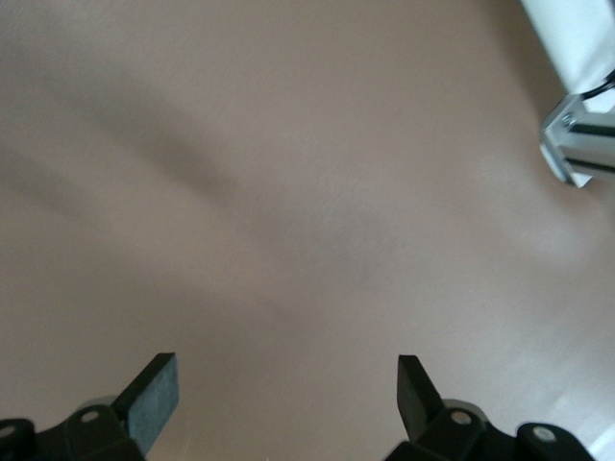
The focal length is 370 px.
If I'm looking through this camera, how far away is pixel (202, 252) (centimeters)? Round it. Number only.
27
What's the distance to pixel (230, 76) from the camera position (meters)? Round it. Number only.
0.23
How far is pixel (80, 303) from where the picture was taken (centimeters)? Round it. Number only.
26
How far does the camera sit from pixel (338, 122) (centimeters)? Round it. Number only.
27
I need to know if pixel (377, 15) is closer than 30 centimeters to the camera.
Yes.
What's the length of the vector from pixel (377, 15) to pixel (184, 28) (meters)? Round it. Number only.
0.13
